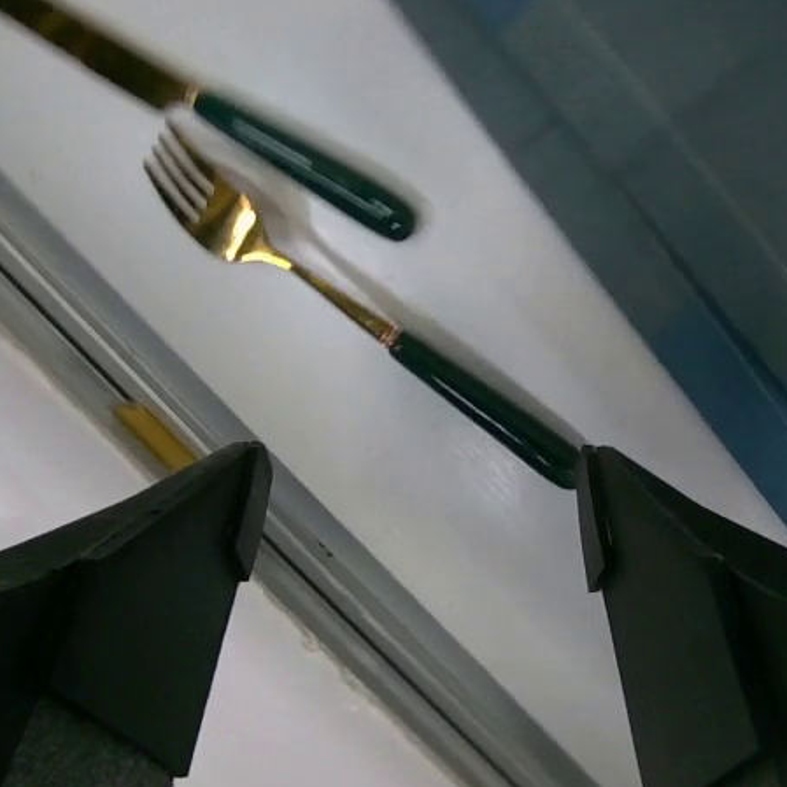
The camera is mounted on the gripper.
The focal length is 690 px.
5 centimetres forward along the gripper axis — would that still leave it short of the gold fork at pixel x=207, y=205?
yes

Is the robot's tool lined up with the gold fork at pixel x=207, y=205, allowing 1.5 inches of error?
no

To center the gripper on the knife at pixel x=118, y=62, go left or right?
left

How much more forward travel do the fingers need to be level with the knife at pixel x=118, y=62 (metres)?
around 0.144 metres

